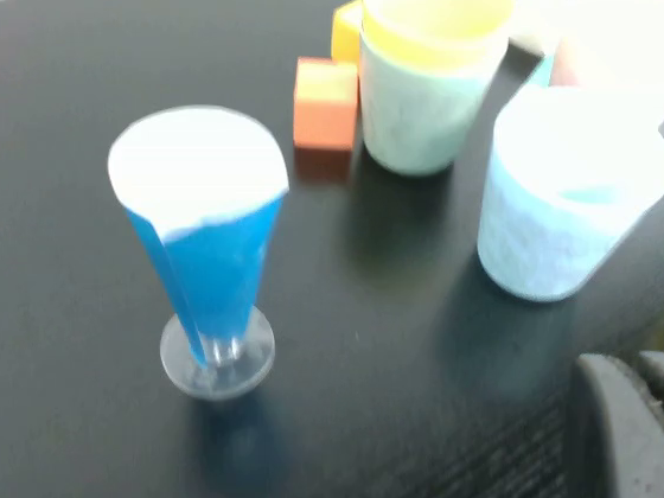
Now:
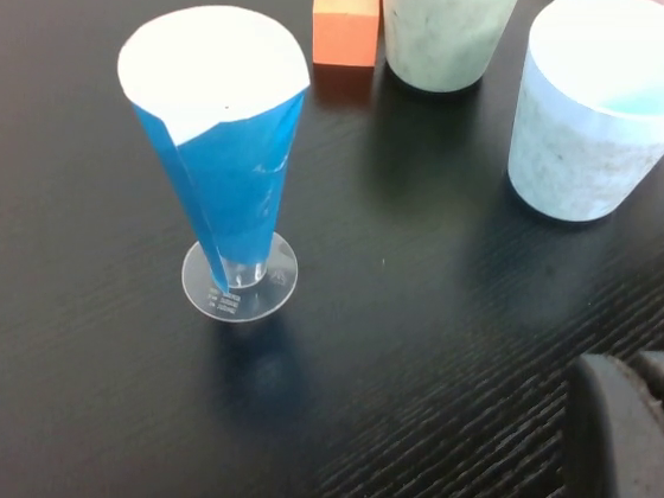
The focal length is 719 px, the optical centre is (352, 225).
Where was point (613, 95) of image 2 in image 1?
[573, 182]
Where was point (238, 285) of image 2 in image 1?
[216, 358]
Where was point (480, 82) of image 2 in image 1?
[452, 165]
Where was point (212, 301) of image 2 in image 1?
[190, 374]
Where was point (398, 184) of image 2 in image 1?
[374, 261]
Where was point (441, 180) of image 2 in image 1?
[414, 258]
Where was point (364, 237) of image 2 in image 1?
[340, 313]
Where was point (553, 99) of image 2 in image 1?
[513, 188]
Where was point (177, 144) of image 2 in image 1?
[162, 235]
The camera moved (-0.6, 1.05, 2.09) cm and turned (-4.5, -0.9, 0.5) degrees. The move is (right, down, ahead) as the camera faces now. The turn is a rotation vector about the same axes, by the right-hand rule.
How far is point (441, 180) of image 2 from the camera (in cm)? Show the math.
In image 1: (414, 258)
Lens distortion: small
Corrected for the turn = (414, 258) rotated by (4.5, 0.9, -0.5) degrees = (425, 201)
Disparity in y = 201 - 180 = 21 px
Pixels from centre = 201 - 225 = -24 px
Depth = (focal length × move down - pixels from centre × move ahead) / disparity = (719 × 1.05 - (-24) × 2.09) / 21 = (754.95 - (-50.16)) / 21 = 805.11 / 21 = 38.3 cm
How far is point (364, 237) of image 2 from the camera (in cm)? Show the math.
In image 1: (340, 313)
Lens distortion: small
Corrected for the turn = (340, 313) rotated by (4.5, 0.9, -0.5) degrees = (352, 256)
Disparity in y = 256 - 237 = 19 px
Pixels from centre = 256 - 225 = 31 px
Depth = (focal length × move down - pixels from centre × move ahead) / disparity = (719 × 1.05 - 31 × 2.09) / 19 = (754.95 - 64.79) / 19 = 690.16 / 19 = 36.3 cm
